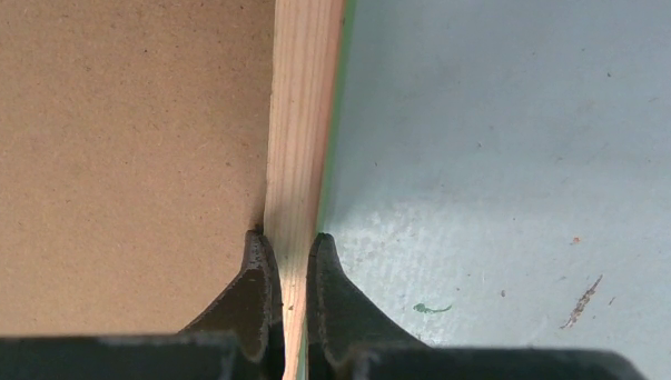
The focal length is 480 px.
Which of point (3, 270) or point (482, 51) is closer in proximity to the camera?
point (482, 51)

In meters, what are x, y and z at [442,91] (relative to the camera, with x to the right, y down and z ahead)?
(0.027, -0.025, 0.125)

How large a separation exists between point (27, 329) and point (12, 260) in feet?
0.144

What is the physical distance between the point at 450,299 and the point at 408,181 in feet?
0.156

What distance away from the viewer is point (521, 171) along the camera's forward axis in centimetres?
13.4

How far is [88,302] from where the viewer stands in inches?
7.57

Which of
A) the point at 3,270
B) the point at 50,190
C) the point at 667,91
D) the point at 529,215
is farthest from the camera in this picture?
the point at 3,270

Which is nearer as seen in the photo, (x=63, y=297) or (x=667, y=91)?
(x=667, y=91)

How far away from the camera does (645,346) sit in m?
0.159

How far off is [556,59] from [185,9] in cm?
9.3

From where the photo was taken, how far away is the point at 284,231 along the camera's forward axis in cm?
14.9

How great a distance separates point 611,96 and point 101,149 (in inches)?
5.74

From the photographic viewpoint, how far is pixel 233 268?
17.0 cm

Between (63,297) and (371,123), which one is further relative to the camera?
(63,297)

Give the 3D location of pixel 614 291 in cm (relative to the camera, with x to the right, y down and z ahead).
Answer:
(8.3, 3.1, 15.0)

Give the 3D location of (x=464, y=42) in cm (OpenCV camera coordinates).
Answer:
(3.1, -3.6, 11.8)

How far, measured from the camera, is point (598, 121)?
0.123 m

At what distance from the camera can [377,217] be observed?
15.0 cm

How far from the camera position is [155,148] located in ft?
0.482

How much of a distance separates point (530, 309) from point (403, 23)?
0.100m

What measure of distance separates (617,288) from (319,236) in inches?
3.57

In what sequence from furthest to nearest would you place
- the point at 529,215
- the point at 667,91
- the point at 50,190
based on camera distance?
the point at 50,190
the point at 529,215
the point at 667,91

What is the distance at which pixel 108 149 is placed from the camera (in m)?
0.150
